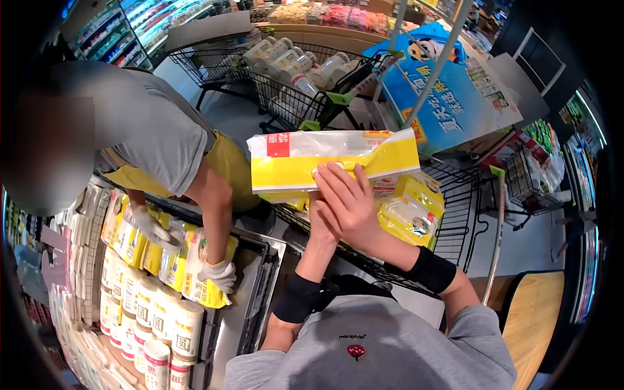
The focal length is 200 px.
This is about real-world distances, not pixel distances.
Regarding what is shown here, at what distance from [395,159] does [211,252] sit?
451 mm

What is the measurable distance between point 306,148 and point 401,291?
130.9 cm

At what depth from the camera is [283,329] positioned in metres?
0.312

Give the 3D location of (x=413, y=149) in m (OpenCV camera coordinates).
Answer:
(0.149, -0.065, 0.247)

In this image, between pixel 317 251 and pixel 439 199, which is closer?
pixel 317 251

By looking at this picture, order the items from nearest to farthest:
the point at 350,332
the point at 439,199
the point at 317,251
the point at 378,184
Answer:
1. the point at 350,332
2. the point at 378,184
3. the point at 317,251
4. the point at 439,199

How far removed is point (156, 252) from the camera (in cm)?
57.7

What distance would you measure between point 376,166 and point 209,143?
0.445 meters

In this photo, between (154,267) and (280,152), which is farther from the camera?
(154,267)

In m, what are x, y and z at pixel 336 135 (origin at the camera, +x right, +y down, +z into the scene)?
(0.042, -0.085, 0.269)

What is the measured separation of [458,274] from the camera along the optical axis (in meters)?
0.264

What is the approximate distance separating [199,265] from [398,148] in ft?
2.132

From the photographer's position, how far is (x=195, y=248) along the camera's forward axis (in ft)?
1.895

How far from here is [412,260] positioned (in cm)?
29.2

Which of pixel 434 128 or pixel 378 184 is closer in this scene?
pixel 378 184

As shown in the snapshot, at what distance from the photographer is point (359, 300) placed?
15.33 inches

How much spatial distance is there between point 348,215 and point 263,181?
0.406 feet

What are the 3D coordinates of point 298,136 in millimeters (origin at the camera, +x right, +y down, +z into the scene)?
(-12, -83, 271)

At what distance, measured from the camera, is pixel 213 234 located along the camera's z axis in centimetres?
39.9

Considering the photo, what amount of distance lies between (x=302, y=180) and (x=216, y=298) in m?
0.504

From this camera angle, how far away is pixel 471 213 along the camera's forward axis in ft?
1.860

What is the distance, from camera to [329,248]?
13.44 inches

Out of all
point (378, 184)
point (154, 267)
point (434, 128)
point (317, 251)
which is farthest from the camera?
point (434, 128)
